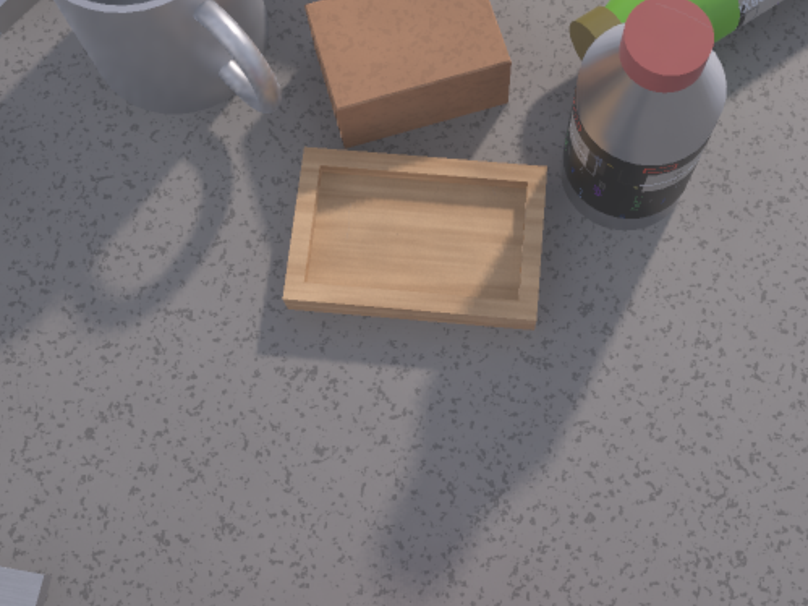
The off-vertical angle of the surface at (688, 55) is 90°.
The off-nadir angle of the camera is 16°.
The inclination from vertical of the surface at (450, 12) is 90°.
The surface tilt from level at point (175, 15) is 90°.
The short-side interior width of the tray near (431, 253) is 5.1 cm.
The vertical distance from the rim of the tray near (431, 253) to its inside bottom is 0.8 cm.
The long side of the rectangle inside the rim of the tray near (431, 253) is 8.6 cm.
